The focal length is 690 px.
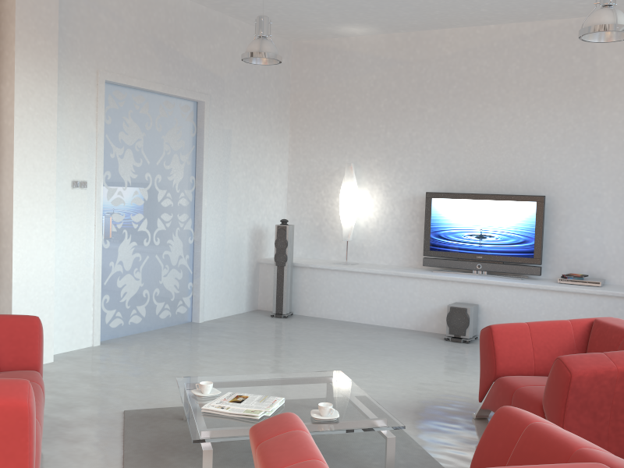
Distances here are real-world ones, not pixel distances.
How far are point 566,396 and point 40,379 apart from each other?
2903mm

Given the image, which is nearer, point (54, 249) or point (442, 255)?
point (54, 249)

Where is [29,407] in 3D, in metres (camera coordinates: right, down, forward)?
(-1.12, 0.69, 2.79)

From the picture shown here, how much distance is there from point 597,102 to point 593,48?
1.89 ft

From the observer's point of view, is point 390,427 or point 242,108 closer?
point 390,427

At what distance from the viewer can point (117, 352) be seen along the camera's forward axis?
6.30 metres

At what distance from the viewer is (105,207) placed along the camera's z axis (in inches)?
263

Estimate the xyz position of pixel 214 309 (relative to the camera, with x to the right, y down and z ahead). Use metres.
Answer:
(-1.13, 0.87, 8.08)

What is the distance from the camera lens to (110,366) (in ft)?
19.0

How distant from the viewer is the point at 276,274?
27.2ft

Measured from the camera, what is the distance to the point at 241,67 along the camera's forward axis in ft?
27.1

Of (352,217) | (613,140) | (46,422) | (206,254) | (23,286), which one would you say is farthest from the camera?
(352,217)

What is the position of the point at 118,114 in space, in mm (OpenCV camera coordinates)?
(-1864, -1158, 6766)

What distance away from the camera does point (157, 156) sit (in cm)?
726

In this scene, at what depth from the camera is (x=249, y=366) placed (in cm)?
595

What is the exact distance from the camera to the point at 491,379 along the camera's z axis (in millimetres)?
4399

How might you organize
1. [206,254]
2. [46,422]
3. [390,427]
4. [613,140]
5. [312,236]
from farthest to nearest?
[312,236], [206,254], [613,140], [46,422], [390,427]

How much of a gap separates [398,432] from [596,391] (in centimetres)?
130

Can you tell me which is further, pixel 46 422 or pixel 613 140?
pixel 613 140

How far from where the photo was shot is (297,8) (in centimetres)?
752

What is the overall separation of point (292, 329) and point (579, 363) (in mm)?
4397

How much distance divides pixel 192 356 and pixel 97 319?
103 cm

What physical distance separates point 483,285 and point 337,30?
3.58 meters
